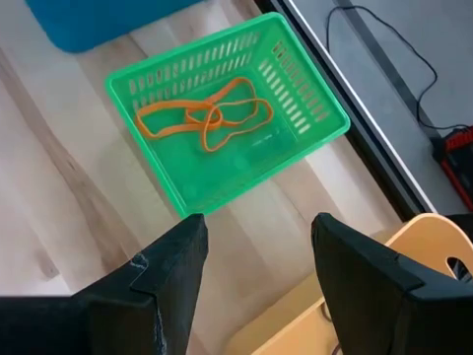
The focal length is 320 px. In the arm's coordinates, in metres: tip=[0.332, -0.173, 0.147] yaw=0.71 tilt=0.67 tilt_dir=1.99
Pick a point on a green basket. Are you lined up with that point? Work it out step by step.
Green basket: pixel (253, 50)
Where the gripper would land if it went straight down: (203, 250)
Offset right in the image ≈ 0.035 m
Offset up in the image ≈ 0.169 m
Image right, in the arm's axes = (cos(yaw), sin(yaw)) = (cos(0.71), sin(0.71)) = (0.758, 0.652)
Image up, in the arm's axes = (-sin(yaw), cos(yaw)) = (-0.652, 0.758)
Move = offset right × image right + offset up × image up = 0.035 × (0.758, 0.652) + 0.169 × (-0.652, 0.758) = (-0.084, 0.151) m
Goal = tip + move = (0.332, -0.173) + (-0.084, 0.151) = (0.248, -0.022) m
Distance to move = √((-0.084)² + 0.151²) = 0.173 m
Lined up (within 0.02 m)? 0.173 ≥ 0.02, so no
